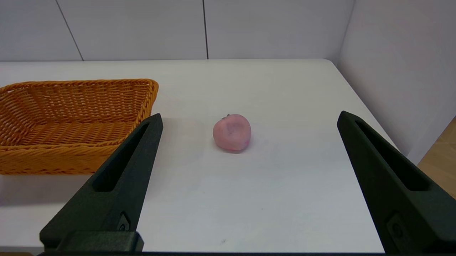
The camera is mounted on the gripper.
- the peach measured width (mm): 60
